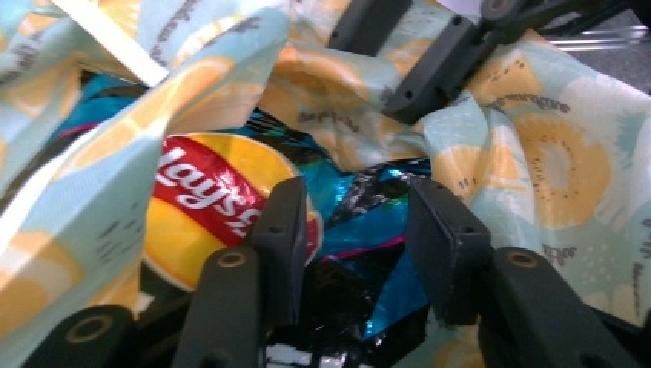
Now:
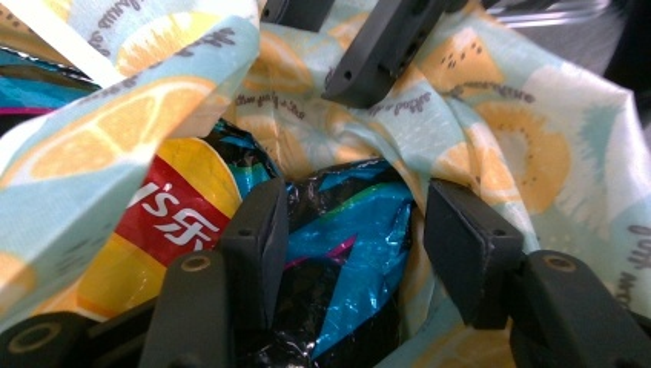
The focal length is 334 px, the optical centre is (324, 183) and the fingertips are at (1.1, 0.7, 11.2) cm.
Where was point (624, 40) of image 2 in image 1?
out of view
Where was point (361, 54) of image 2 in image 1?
[422, 78]
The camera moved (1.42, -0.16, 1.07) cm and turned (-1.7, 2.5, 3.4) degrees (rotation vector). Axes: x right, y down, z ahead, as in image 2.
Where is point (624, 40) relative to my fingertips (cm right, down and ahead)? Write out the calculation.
Same point in image 1: out of view, so can't triangulate
Estimated depth ≈ 24.0 cm
Right of the camera ≈ 21.8 cm
Down from the camera ≈ -10.4 cm
From the fingertips = (right, down, depth) - fingertips = (21.8, -10.4, 24.0) - (1.1, 0.7, 11.2) = (20.7, -11.1, 12.8) cm
Is that point where the fingertips would close? no
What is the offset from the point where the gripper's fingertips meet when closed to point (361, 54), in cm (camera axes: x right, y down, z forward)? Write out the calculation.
Same point in image 1: (422, 78)
Lens distortion: small
Without the rotation = (422, 78) rotated by (1.7, -2.5, -3.4) degrees = (401, 63)
Shift in x = 401 - 361 = 40 px
Pixels from centre = 401 - 324 = 77 px
Depth = (focal length * move right - pixels from centre * move ahead) / shift = (334 * 1.42 - 77 * 1.07) / 40 = (474.28 - 82.39) / 40 = 391.89 / 40 = 9.8 cm
Right of the camera = (x - centre x) * depth / focal length = (361 - 324) * 9.8 / 334 = 1.1 cm
Down from the camera = (y - centre y) * depth / focal length = (54 - 183) * 9.8 / 334 = -3.8 cm
From the fingertips = (right, down, depth) - fingertips = (1.1, -3.8, 9.8) - (1.1, 0.7, 11.2) = (0.0, -4.5, -1.4) cm
Is that point where the fingertips would close? no
